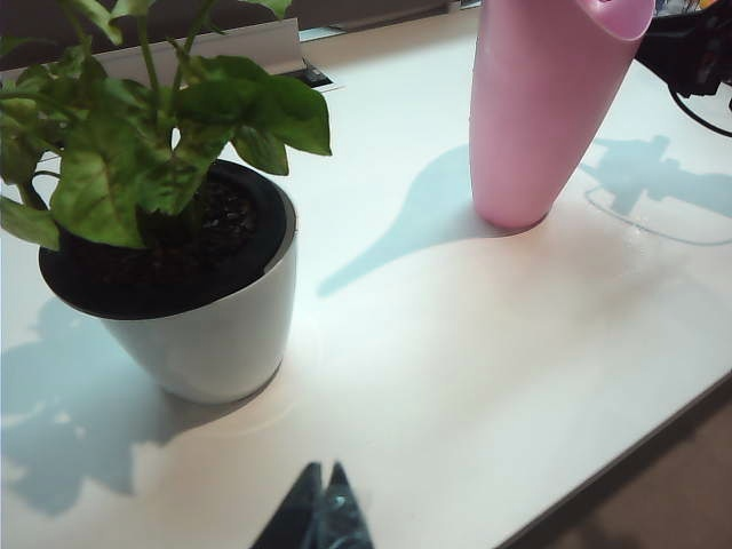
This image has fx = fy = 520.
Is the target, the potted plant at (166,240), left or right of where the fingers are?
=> Left, I think.
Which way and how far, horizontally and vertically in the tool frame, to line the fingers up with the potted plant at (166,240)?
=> Shift 109mm left and 43mm down.
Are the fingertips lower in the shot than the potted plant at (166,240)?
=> Yes.
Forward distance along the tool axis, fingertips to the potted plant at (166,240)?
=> That'd be 196mm.
